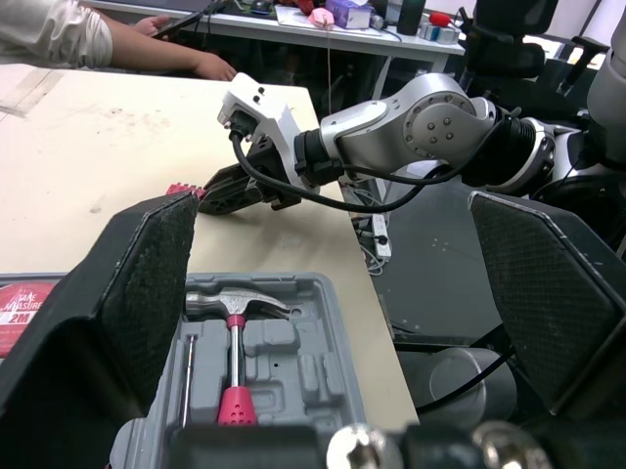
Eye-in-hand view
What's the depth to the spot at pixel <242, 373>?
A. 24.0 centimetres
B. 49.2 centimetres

A.

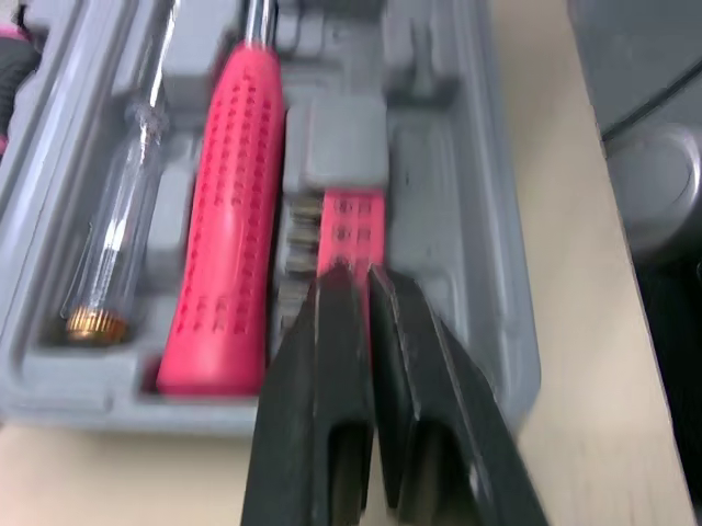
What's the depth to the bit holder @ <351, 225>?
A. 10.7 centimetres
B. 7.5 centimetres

A.

